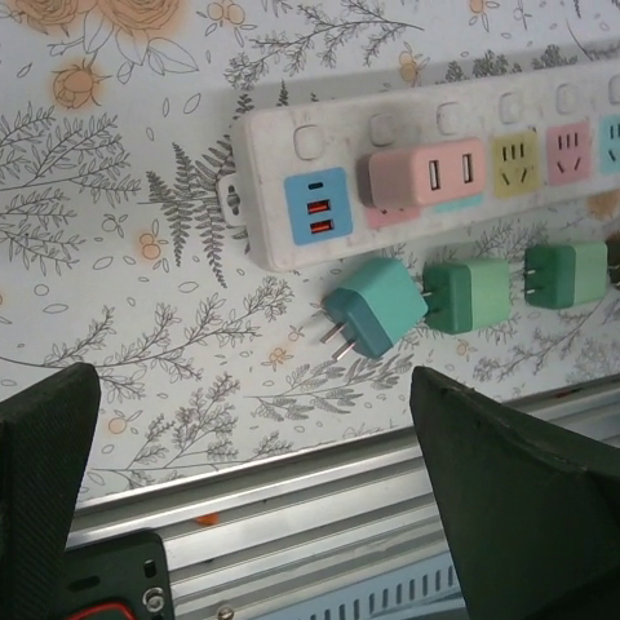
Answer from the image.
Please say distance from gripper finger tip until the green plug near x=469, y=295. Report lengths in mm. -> 198
